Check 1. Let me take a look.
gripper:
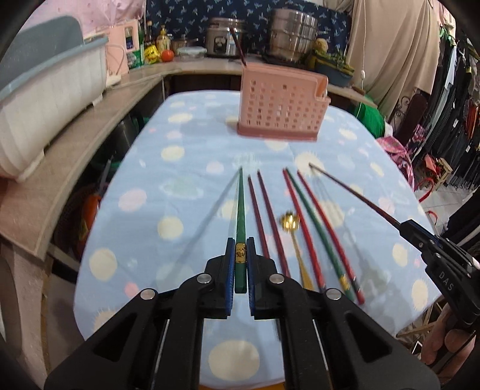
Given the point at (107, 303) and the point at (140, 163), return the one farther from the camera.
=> The more distant is the point at (140, 163).
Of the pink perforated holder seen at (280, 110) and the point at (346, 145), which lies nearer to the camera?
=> I'd say the pink perforated holder seen at (280, 110).
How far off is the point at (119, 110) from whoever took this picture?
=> 30.6 cm.
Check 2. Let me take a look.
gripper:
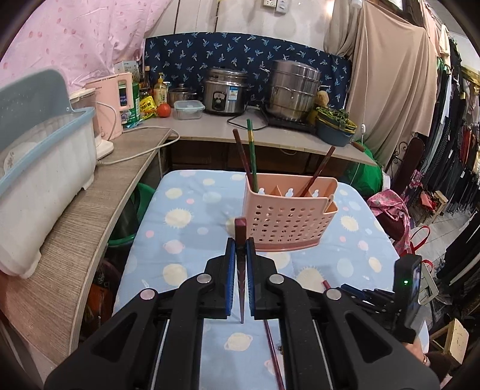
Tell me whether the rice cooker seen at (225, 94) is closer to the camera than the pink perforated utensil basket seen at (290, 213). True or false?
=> false
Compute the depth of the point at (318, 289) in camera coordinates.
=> 30.2 cm.
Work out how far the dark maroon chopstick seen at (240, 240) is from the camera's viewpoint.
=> Depth: 11.1 cm.
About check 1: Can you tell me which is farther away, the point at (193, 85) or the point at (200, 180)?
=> The point at (193, 85) is the more distant one.
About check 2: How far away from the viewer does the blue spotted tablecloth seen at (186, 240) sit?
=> Close to 36.5 cm.
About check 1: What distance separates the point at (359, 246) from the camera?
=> It's about 22.8 cm away.
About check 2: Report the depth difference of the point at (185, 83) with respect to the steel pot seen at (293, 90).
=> 28.0 cm farther.
